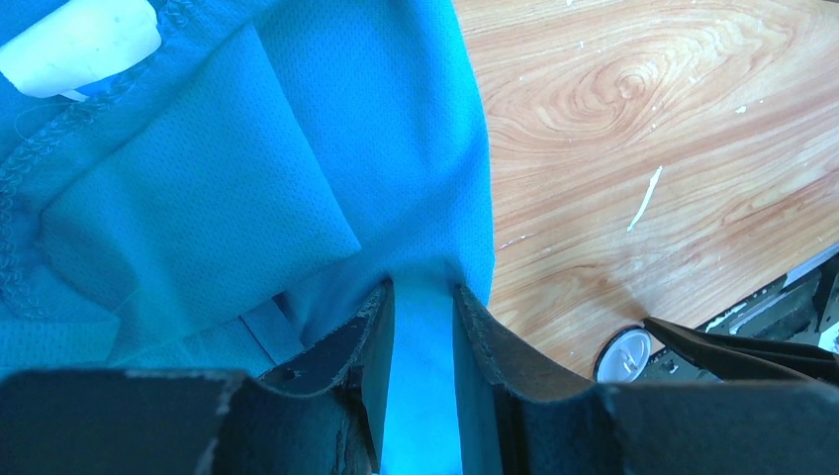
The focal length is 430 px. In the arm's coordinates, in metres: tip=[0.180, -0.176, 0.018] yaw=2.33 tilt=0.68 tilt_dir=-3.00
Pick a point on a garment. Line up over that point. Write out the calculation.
Garment: pixel (269, 168)
Going straight down, the gripper lands at: (422, 291)
Error right in the image ≈ -0.047 m
Error up in the image ≈ 0.048 m
Image right, in the arm's axes = (cos(yaw), sin(yaw)) = (cos(2.33), sin(2.33)) = (-0.688, 0.725)
Image up, in the arm's axes = (-sin(yaw), cos(yaw)) = (-0.725, -0.688)
Move = error right × image right + error up × image up = -0.047 × (-0.688, 0.725) + 0.048 × (-0.725, -0.688) = (-0.002, -0.067) m
Target = tip + move = (0.180, -0.176) + (-0.002, -0.067) = (0.178, -0.243) m
Distance to move = √((-0.002)² + (-0.067)²) = 0.067 m
Lined up before the move (within 0.02 m)? 0.067 ≥ 0.02, so no
